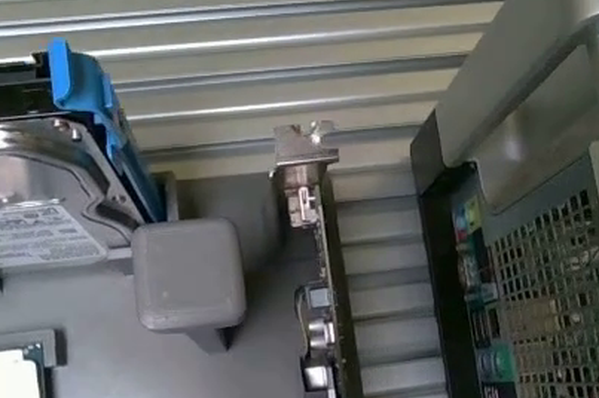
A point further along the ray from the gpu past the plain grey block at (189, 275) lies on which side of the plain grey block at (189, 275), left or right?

left

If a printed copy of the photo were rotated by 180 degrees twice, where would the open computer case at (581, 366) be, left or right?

right

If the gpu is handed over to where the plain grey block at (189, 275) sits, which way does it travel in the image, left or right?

left

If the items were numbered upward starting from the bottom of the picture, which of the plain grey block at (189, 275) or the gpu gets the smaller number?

the gpu

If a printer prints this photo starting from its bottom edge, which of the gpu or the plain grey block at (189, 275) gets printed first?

the gpu

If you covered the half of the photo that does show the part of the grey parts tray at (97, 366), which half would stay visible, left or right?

right

